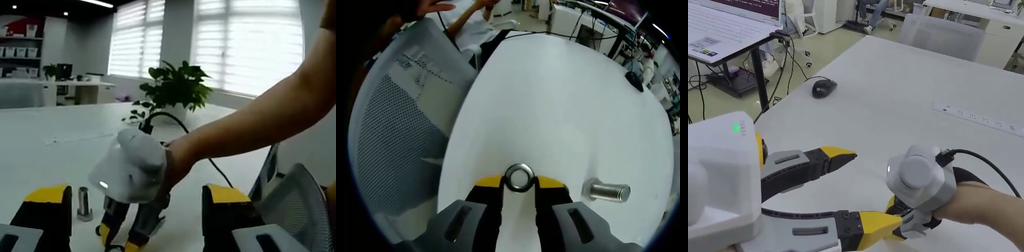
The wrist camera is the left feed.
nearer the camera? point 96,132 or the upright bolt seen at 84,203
upright bolt seen at 84,203

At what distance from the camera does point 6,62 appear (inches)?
125.6

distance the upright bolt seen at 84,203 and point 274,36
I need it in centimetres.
272.2

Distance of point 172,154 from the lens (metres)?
0.234

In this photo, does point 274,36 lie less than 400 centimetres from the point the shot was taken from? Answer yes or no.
Yes.

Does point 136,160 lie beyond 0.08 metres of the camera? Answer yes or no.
Yes.

